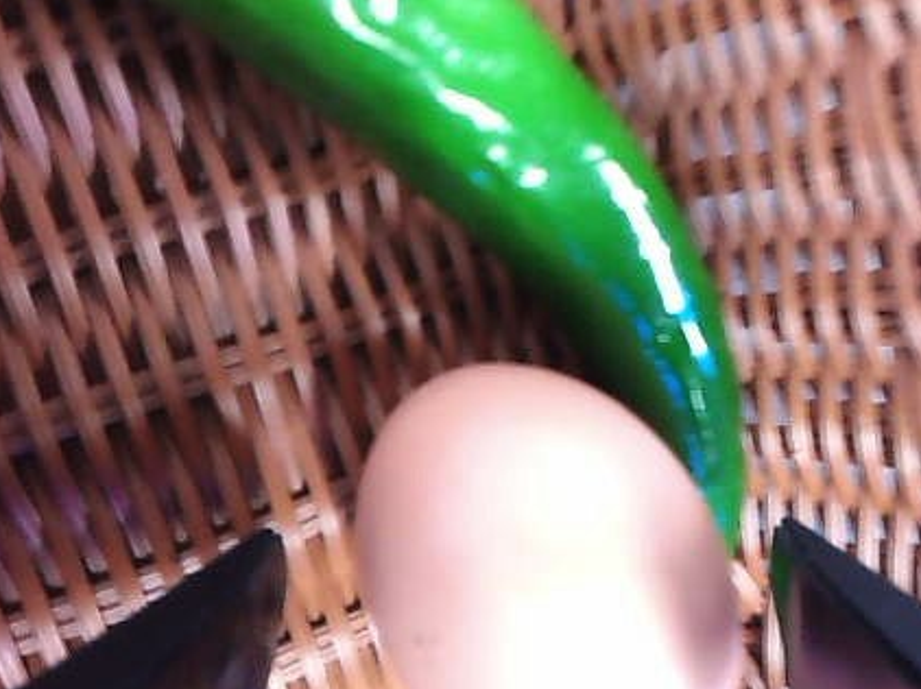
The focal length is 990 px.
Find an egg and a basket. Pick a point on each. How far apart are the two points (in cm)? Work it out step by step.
Egg: pixel (546, 583), depth ≈ 11.2 cm
Basket: pixel (162, 299), depth ≈ 12.9 cm
Offset across the image ≈ 5.9 cm
Depth offset = 12.9 - 11.2 = 1.7 cm
Straight-line distance = sqrt(offset across the image^2 + depth offset^2) = sqrt(5.9^2 + 1.7^2) = 6.1 cm
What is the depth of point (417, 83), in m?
0.109
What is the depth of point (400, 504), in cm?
11.7
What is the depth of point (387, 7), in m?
0.105
